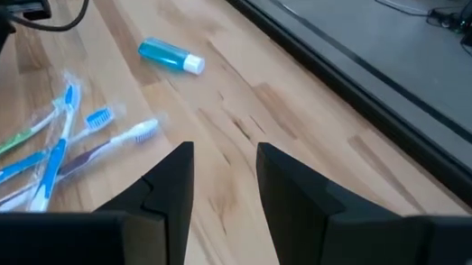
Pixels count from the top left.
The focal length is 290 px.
What is the current distance between the fingertips and the blue toothbrush at 40,201?
1. 198 mm
2. 98 mm
1.
What is the current distance between the fingertips and the white cap at 194,62?
1. 484 mm
2. 279 mm
2.
